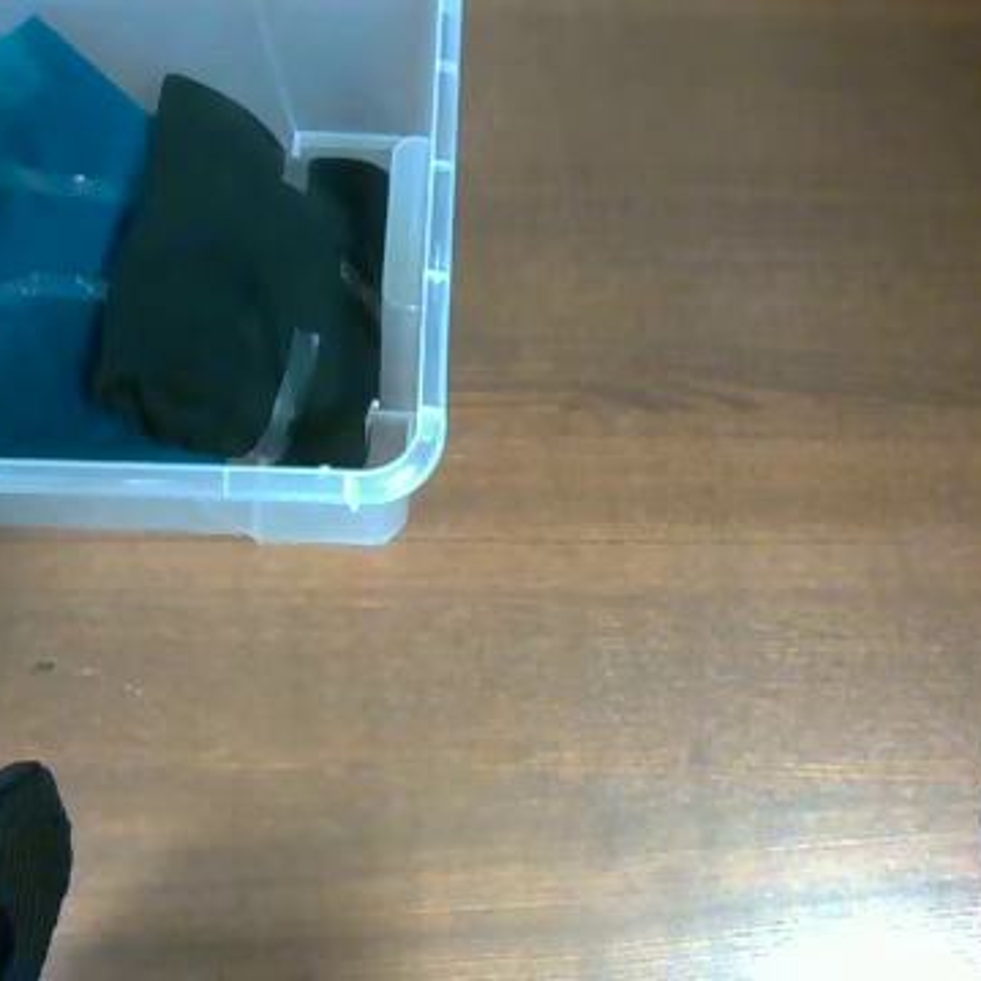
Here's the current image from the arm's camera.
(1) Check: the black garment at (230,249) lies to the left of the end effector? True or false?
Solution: true
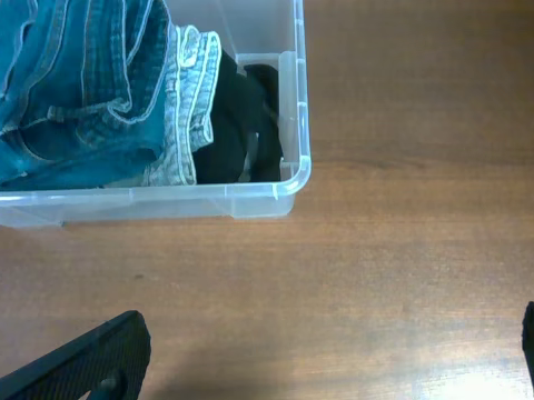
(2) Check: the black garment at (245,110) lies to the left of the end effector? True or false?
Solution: true
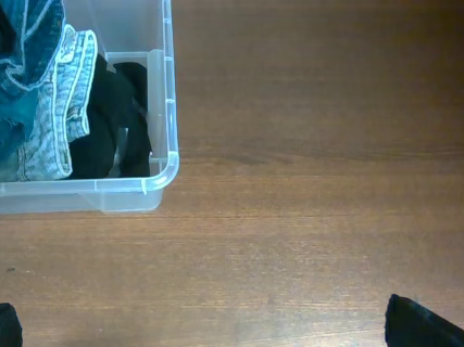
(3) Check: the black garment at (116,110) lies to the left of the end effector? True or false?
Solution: true
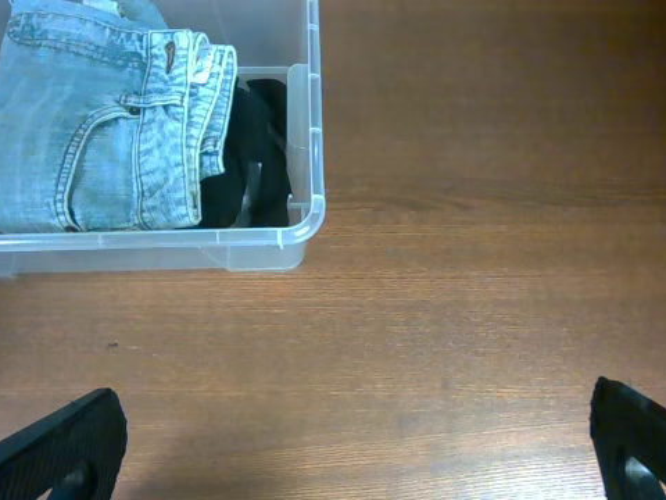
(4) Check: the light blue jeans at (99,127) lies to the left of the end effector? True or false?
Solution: true
